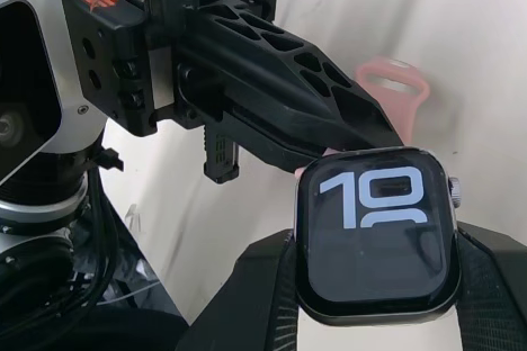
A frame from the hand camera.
| distance the watch at (378,236) to the pink strap at (394,82) (cm) | 12.2 |
| gripper opening for the watch at (378,236) (cm) | 3.3 |
| farther of the pink strap at (394,82) and the watch at (378,236) | pink strap |
